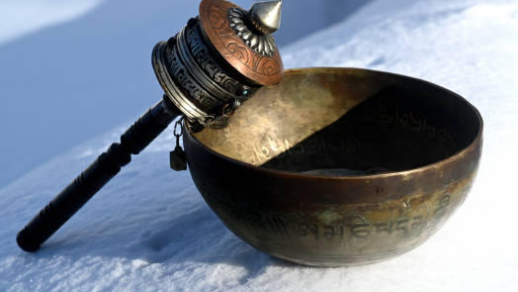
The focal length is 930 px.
### Compared to 30 millimetres, is the black handle grip wider? Write 1 for yes and 0 for no.
0

### I need to know which is larger in reality, the black handle grip or the engraved metal cylinder.
the black handle grip

### Estimate the physical length of the decorative copper disc from the picture. (Unit: mm) No need to be exact. Say it as you would aloud.
sixty-three millimetres

